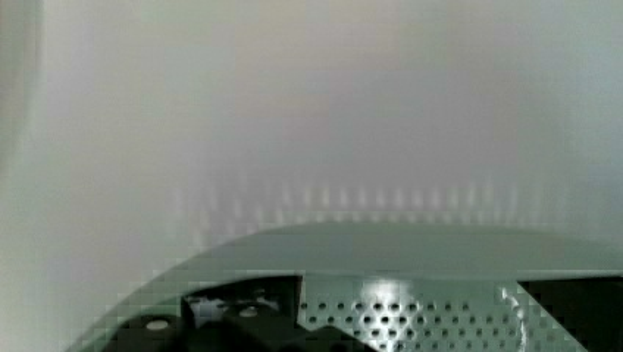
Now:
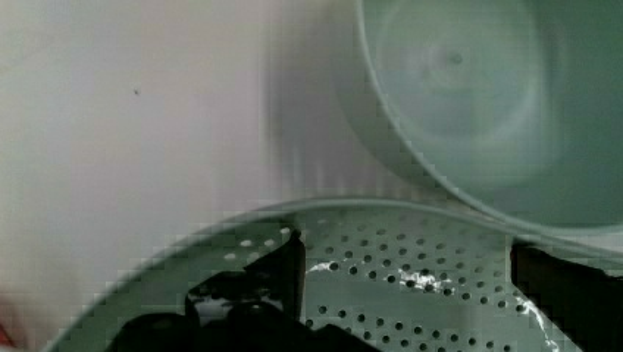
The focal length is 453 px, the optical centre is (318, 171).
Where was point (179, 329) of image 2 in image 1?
on the gripper
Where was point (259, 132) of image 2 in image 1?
out of view
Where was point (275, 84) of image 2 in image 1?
out of view
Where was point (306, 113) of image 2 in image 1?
out of view
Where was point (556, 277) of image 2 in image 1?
on the gripper
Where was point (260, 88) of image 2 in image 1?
out of view
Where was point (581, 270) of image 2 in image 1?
on the gripper
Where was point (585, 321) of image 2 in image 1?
on the gripper
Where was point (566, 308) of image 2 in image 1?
on the gripper
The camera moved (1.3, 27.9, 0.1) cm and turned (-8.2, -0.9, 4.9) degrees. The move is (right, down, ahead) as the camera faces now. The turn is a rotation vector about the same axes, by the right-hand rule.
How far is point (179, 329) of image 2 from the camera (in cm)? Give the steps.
Match in image 1: it moves with the camera, so can't triangulate
Depth by eye ≈ 9.6 cm
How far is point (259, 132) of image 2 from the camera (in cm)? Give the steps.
Match in image 1: out of view, so can't triangulate
Depth by eye ≈ 21.1 cm
